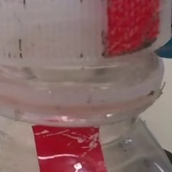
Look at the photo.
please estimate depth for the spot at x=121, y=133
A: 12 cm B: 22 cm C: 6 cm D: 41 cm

C

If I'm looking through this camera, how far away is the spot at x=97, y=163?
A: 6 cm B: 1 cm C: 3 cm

A

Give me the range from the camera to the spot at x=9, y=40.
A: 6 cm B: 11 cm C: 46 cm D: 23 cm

A

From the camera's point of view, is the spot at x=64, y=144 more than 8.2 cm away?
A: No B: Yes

A

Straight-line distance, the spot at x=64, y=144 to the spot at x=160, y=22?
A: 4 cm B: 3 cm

B

